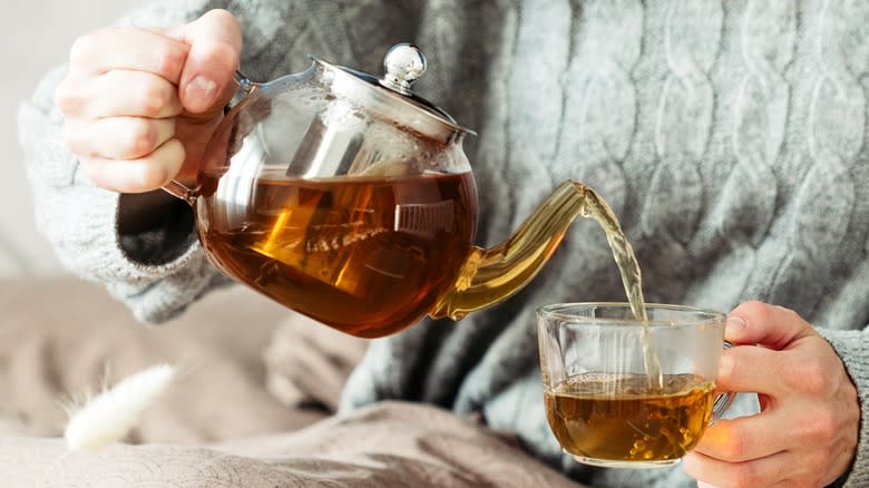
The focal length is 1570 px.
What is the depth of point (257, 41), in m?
0.930
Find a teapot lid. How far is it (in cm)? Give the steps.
Pixel: (397, 94)
Edge pixels: (312, 57), (474, 133)
Span in the image = √((474 − 312)² + (133 − 57)²) = 179 px
Actual span ≈ 7.8 cm
Depth = focal length × actual span / span in the image = 1570 × 7.8 / 179 = 68.4 cm
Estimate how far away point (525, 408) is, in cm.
102.0
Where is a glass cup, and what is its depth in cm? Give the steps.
Pixel: (624, 386)
Edge pixels: (542, 370), (731, 394)
Span in the image = √((731 − 542)² + (394 − 370)²) = 191 px
Actual span ≈ 8.6 cm
Depth = focal length × actual span / span in the image = 1570 × 8.6 / 191 = 70.7 cm
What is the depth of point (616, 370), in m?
0.706
